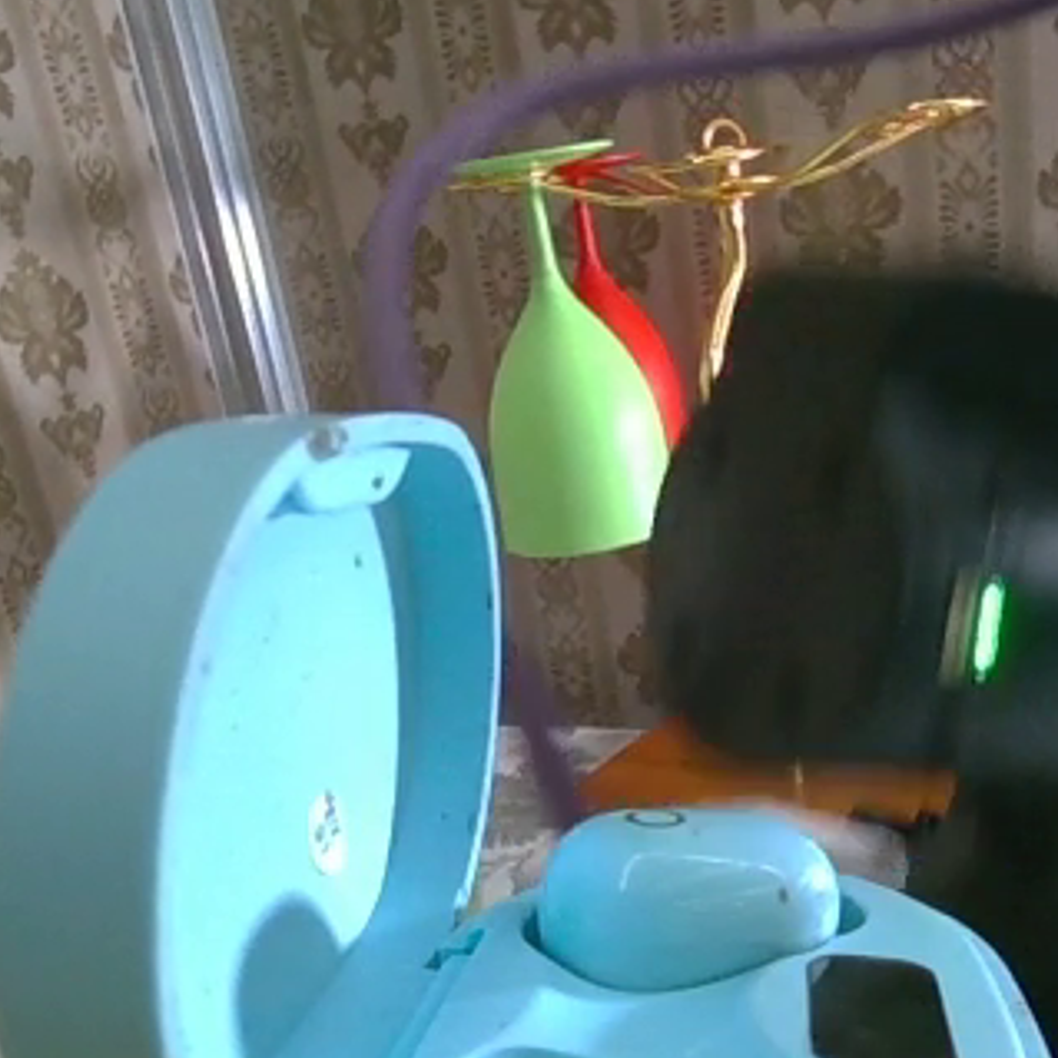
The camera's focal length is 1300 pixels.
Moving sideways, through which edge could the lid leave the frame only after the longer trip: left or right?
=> Right.
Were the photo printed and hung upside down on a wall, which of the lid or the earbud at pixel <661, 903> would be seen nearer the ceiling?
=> The earbud.
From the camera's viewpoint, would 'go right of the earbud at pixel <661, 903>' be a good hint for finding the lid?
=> No.
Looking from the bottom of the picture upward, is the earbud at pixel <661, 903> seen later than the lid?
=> No.
